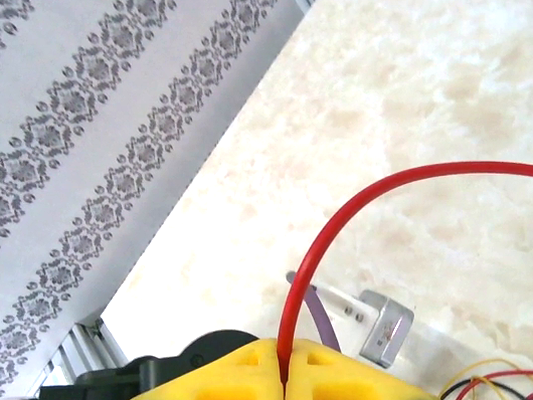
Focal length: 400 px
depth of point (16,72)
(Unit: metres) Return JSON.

{"result_m": 0.519}

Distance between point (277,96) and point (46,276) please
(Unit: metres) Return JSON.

{"result_m": 0.457}

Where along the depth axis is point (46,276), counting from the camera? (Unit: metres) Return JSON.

{"result_m": 0.614}

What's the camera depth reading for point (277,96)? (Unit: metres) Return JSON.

{"result_m": 0.640}

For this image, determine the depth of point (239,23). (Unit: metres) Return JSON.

{"result_m": 0.695}

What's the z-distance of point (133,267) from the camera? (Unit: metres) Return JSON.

{"result_m": 0.701}

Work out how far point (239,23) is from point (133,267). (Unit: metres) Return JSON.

{"result_m": 0.467}

